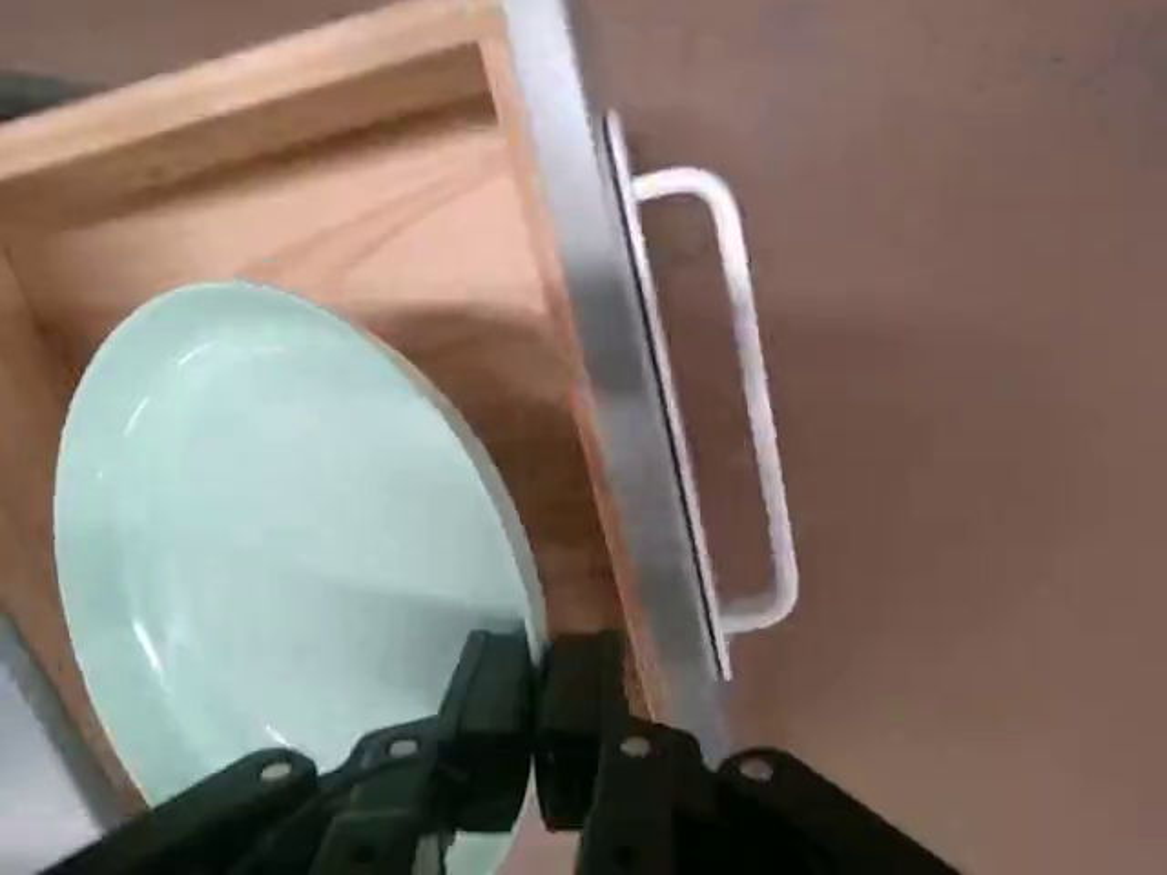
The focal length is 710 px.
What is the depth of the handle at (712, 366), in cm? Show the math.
Actual span ≈ 16.6 cm
Opposite edges: (672, 168), (765, 627)
Apparent span = √((765 − 672)² + (627 − 168)²) = 468 px
Distance from the camera = focal length × actual span ÷ apparent span = 710 × 16.6 ÷ 468 = 25.2 cm
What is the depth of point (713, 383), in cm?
49.8
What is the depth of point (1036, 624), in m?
0.532
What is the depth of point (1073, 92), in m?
0.410
